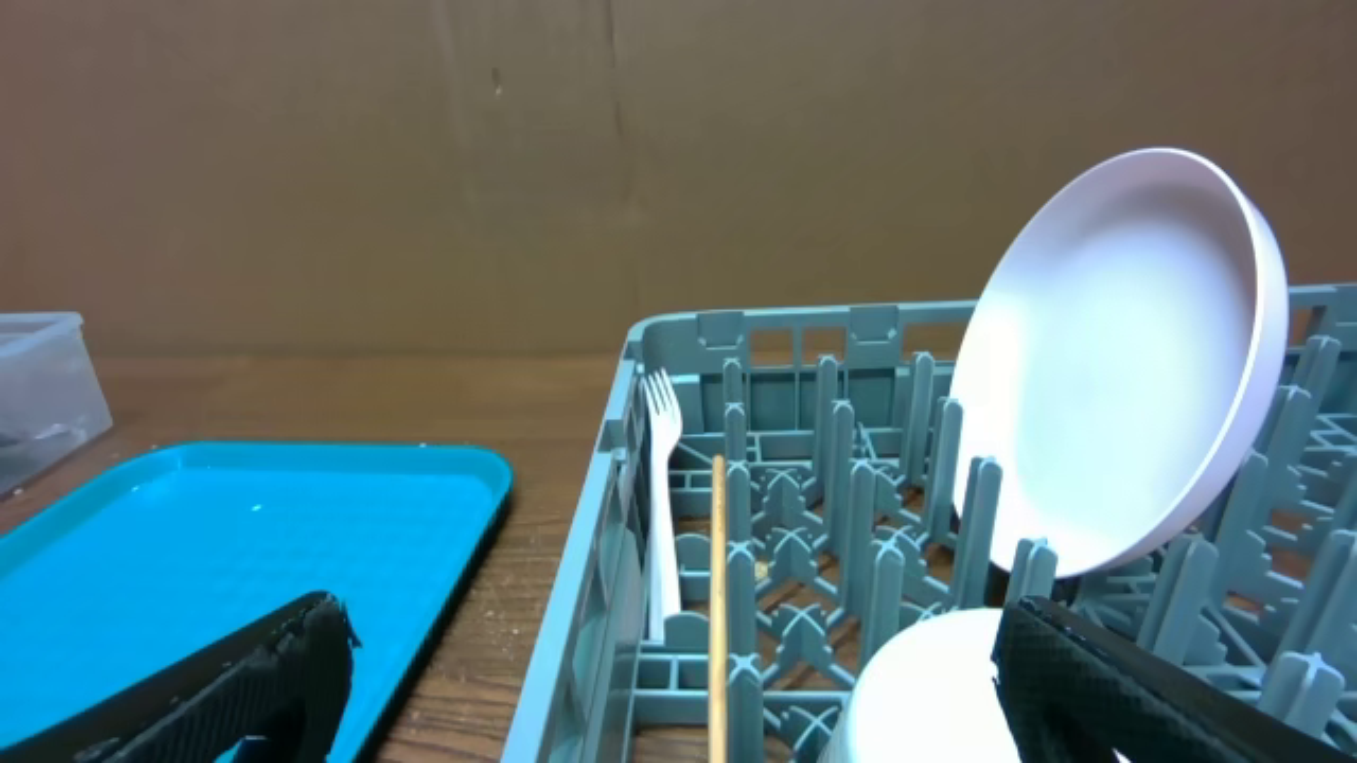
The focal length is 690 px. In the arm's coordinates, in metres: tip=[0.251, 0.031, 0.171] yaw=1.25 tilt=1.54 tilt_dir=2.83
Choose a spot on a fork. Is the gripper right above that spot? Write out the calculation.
Fork: at (662, 403)
Going straight down, the gripper lands: below the image
Error right in the image ≈ -0.016 m
Error up in the image ≈ 0.274 m
Image right, in the arm's axes = (cos(yaw), sin(yaw)) = (cos(1.25), sin(1.25)) = (0.315, 0.949)
Image up, in the arm's axes = (-sin(yaw), cos(yaw)) = (-0.949, 0.315)
Move = error right × image right + error up × image up = -0.016 × (0.315, 0.949) + 0.274 × (-0.949, 0.315) = (-0.265, 0.071) m
Goal = tip + move = (0.251, 0.031) + (-0.265, 0.071) = (-0.014, 0.102) m
Length of the move = √((-0.265)² + 0.071²) = 0.274 m
Lined up (within 0.02 m)? 0.274 ≥ 0.02, so no
